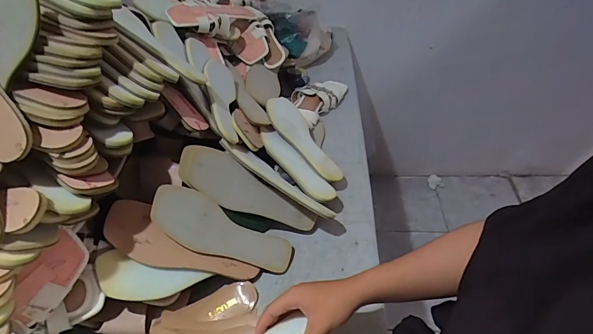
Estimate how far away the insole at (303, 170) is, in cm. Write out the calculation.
Opposite edges: (261, 130), (330, 200)
Actual size ≈ 19.6 cm
Apparent size = √((330 − 261)² + (200 − 130)²) = 98 px
Focal length ≈ 350 px
Distance = focal length × actual size / apparent size = 350 × 19.6 / 98 = 70.0 cm
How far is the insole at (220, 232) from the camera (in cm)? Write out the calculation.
Opposite edges: (153, 197), (286, 270)
Actual size ≈ 24.1 cm
Apparent size = √((286 − 153)² + (270 − 197)²) = 152 px
Distance = focal length × actual size / apparent size = 350 × 24.1 / 152 = 55.5 cm
